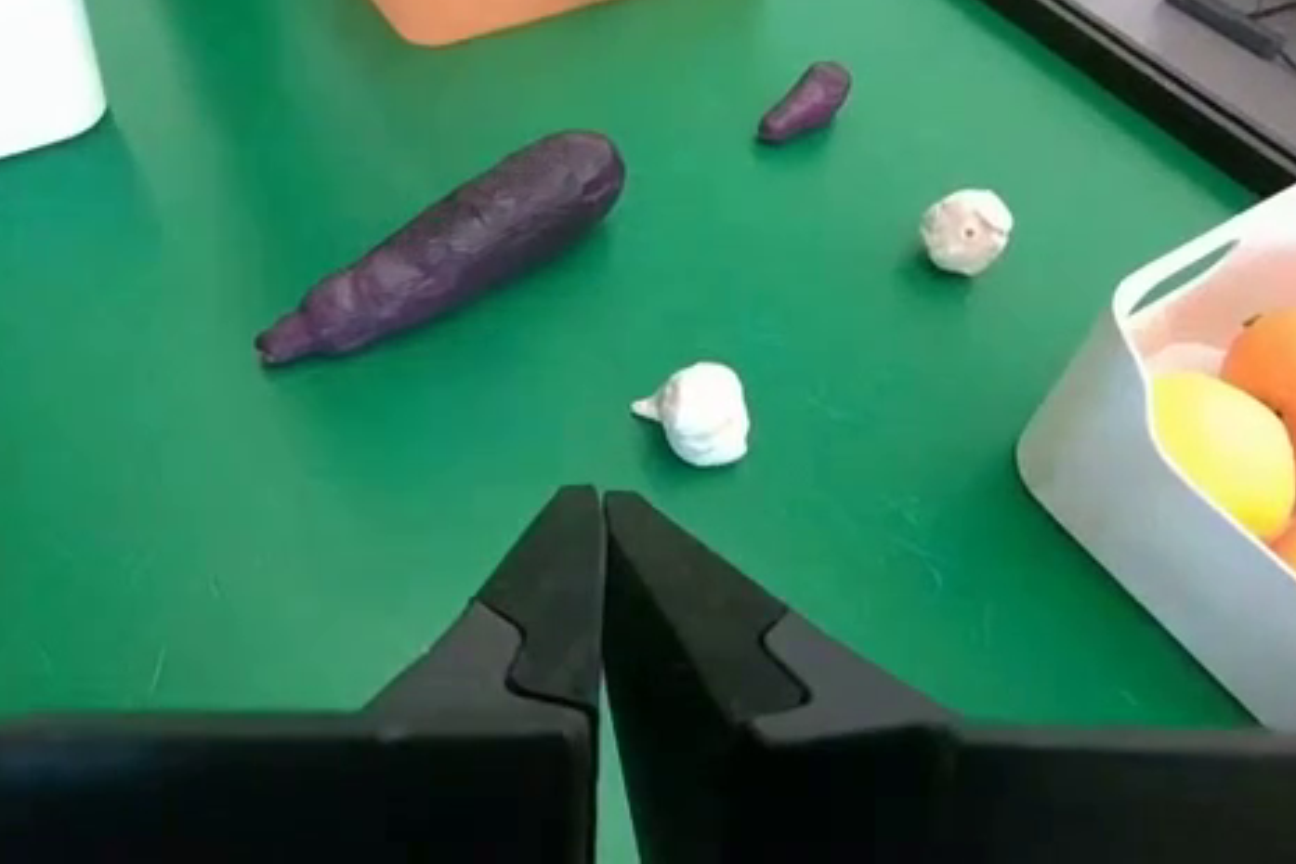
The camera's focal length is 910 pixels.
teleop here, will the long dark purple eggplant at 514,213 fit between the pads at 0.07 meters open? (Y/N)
Y
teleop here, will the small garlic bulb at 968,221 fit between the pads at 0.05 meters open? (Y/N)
Y
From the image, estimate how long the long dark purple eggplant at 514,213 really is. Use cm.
Looks like 15.7 centimeters.
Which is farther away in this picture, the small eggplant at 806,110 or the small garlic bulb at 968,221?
The small eggplant is farther.
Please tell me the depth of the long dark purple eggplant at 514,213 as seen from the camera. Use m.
0.342 meters, roughly.
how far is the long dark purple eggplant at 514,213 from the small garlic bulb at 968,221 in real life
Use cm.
It's about 18.5 centimeters.
